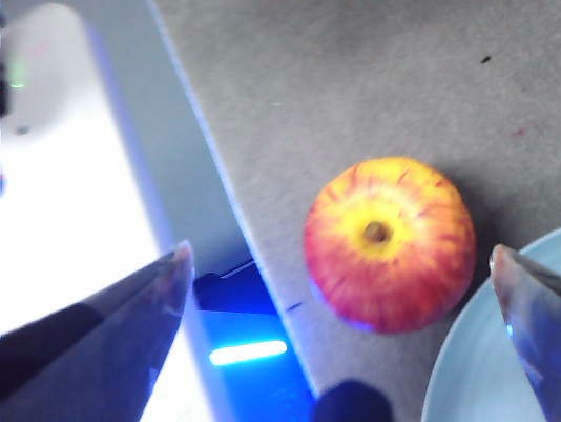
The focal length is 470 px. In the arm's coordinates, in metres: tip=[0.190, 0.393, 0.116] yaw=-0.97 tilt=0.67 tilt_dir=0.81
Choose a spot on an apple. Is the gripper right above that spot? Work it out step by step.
Apple: pixel (389, 242)
Where the gripper would land: (362, 271)
Gap right in the image ≈ 0.010 m
Gap up in the image ≈ 0.010 m
Image right, in the arm's axes = (cos(yaw), sin(yaw)) = (cos(-0.97), sin(-0.97)) = (0.565, -0.825)
Image up, in the arm's axes = (-sin(yaw), cos(yaw)) = (0.825, 0.565)
Move = gap right * image right + gap up * image up = 0.010 * (0.565, -0.825) + 0.010 * (0.825, 0.565) = (0.014, -0.003) m
Target = tip + move = (0.190, 0.393) + (0.014, -0.003) = (0.204, 0.390) m
Distance to move = sqrt(0.014^2 + (-0.003)^2) = 0.014 m
Lined up (within 0.02 m)? 0.014 < 0.02, so yes
